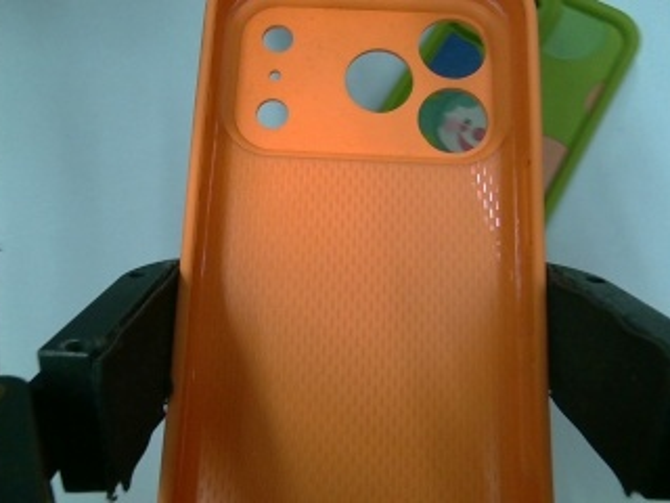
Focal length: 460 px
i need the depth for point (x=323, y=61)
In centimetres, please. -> 9.9
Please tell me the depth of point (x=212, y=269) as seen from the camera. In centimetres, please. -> 8.8
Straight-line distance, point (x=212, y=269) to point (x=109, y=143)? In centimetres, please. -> 12.5
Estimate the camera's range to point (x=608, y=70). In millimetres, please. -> 184
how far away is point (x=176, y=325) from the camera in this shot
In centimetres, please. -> 8.0
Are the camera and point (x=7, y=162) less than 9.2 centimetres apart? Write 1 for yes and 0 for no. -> 0
